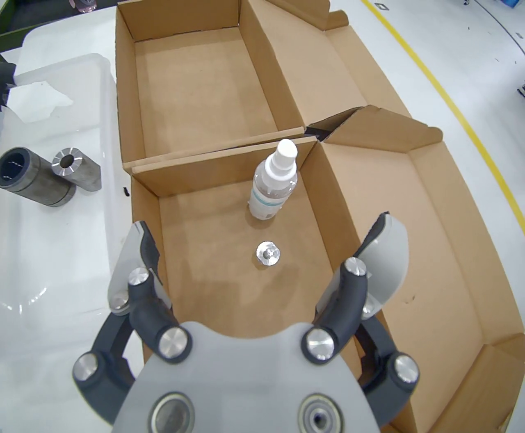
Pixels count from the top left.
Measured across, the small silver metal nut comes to 3.1 cm.
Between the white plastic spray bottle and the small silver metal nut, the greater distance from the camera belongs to the small silver metal nut.
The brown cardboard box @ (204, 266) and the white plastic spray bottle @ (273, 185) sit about 14.4 cm from each other.
